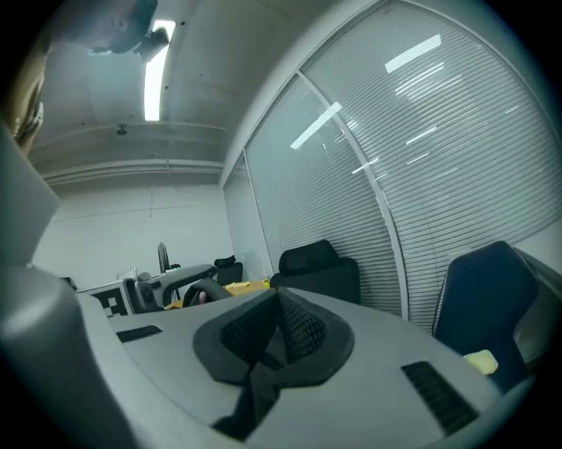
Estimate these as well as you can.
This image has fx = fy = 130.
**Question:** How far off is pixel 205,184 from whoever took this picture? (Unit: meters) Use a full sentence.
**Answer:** Seen from the camera, pixel 205,184 lies at a depth of 2.375 meters.

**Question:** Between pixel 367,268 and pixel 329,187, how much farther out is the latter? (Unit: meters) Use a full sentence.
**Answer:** Seen from the camera, pixel 329,187 lies further off than pixel 367,268 by about 0.146 meters.

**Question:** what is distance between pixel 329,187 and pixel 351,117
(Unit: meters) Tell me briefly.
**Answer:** Straight-line distance, pixel 329,187 to pixel 351,117: 0.436 meters.

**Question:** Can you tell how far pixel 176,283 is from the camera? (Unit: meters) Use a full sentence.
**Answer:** The z-distance from the camera to pixel 176,283 is 0.164 meters.

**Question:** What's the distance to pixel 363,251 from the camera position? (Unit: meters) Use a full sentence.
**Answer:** Along the camera's viewing axis, pixel 363,251 is 0.651 meters out.

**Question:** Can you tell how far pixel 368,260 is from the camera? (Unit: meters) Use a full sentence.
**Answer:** Judging by eye, pixel 368,260 is 0.633 meters from the camera.

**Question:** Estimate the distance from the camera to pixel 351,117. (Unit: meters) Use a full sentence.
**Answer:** Pixel 351,117 appears at a camera distance of 0.586 meters.

